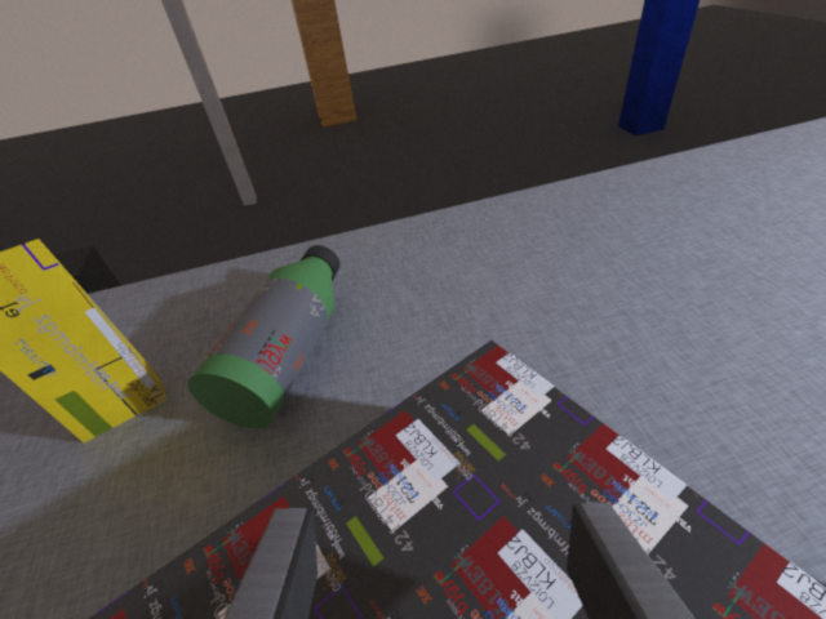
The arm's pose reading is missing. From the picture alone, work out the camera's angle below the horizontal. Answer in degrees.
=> 42
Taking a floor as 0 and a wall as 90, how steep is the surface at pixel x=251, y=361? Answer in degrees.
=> 32
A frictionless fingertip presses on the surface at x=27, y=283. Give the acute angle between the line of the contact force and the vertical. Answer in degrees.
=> 90
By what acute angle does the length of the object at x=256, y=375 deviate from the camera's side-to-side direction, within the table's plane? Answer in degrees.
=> 76
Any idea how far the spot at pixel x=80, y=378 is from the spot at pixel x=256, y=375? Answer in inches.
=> 4
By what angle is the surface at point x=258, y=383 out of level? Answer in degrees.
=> 55
